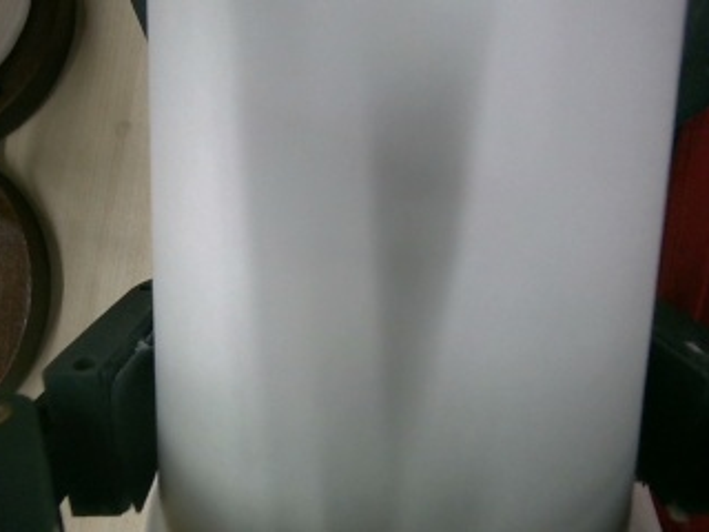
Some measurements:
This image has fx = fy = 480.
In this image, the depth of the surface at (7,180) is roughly 0.160 metres.
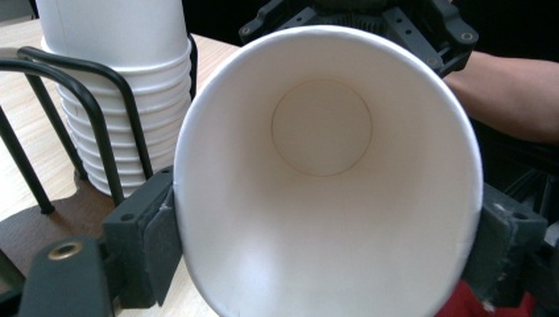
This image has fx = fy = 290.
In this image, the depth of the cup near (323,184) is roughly 0.164 metres.
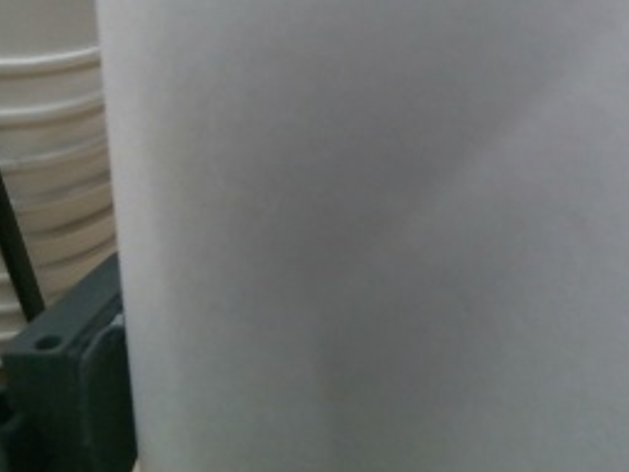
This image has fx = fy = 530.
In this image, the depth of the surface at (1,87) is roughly 0.139 metres.
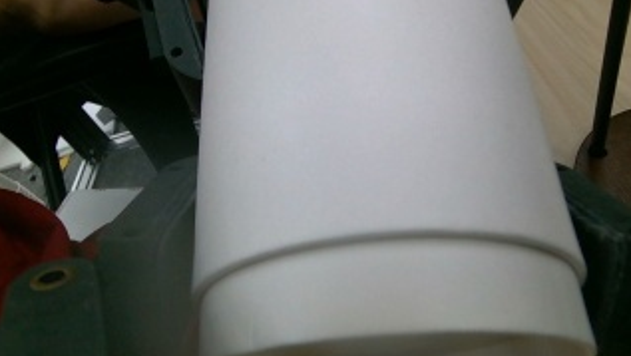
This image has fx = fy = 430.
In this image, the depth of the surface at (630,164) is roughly 0.209 metres.
